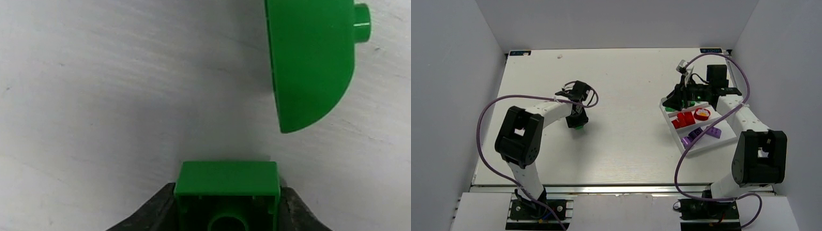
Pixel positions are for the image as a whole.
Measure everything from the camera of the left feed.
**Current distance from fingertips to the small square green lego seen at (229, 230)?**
~18 mm.

